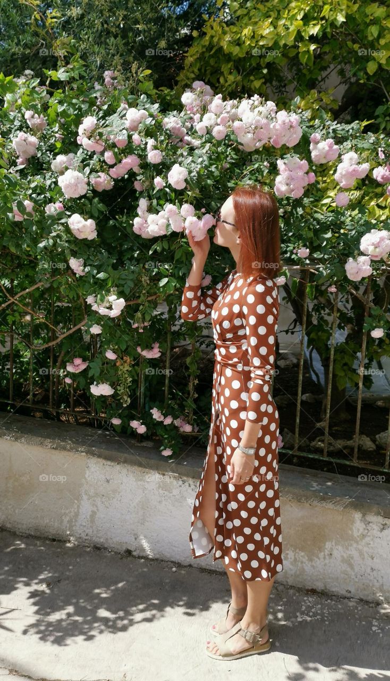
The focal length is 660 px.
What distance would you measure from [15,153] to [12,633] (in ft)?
7.38

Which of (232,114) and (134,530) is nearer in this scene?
(232,114)

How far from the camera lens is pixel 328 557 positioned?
10.5 feet

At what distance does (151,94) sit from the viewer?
346 centimetres

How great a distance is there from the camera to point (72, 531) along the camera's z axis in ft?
12.1

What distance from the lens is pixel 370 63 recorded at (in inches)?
159

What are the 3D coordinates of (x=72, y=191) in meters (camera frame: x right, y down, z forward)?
(-0.52, -0.64, 2.82)

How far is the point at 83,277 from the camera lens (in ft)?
10.2

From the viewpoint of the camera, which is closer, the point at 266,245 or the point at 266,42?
the point at 266,245

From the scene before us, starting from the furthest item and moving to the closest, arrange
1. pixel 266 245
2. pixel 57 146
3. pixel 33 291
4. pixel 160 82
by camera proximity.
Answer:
pixel 160 82
pixel 33 291
pixel 57 146
pixel 266 245

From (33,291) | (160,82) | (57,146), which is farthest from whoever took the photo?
(160,82)

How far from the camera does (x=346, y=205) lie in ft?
10.0

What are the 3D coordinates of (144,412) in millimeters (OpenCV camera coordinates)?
(-276, 393, 3621)

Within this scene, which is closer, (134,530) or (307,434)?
(134,530)

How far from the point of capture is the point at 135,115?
9.48 feet

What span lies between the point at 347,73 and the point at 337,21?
0.97m

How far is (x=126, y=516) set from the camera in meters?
3.54

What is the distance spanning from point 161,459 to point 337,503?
0.92 meters

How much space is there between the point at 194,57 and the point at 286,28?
743mm

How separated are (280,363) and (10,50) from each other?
3305 mm

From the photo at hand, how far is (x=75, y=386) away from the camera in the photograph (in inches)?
155

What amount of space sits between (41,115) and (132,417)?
1647 millimetres

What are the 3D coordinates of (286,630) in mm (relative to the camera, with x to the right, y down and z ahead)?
(410, 1302, 2967)
